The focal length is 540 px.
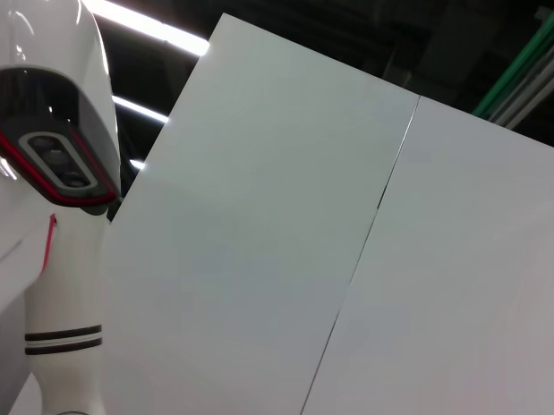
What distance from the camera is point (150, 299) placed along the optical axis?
814 millimetres

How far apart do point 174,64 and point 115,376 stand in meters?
2.70

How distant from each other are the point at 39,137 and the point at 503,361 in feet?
2.52

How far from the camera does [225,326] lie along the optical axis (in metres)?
0.81

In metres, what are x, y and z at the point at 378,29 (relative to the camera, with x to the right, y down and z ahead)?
(0.527, -0.926, 2.832)

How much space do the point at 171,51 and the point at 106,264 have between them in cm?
252.0

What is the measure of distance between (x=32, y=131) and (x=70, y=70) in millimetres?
44

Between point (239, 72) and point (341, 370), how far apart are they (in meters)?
0.50

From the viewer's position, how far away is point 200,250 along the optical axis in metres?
0.83

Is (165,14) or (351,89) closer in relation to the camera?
(351,89)

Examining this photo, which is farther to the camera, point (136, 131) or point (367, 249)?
point (136, 131)

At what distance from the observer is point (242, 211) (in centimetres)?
85.5

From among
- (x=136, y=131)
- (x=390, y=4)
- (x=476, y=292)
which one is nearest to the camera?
(x=476, y=292)

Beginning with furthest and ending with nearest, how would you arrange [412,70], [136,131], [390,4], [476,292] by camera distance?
[136,131] → [412,70] → [390,4] → [476,292]

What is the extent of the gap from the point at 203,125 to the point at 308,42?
92.01 inches

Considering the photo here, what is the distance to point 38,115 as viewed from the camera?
0.878 ft

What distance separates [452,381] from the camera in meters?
0.81

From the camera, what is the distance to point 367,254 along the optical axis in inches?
33.73

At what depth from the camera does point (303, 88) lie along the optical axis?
2.995 ft

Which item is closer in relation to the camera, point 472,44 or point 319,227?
point 319,227

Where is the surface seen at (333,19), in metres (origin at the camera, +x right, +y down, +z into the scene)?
(0.292, -0.977, 2.820)

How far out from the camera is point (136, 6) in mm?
2943

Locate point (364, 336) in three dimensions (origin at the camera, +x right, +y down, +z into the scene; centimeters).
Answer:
(13.3, 19.7, 82.4)
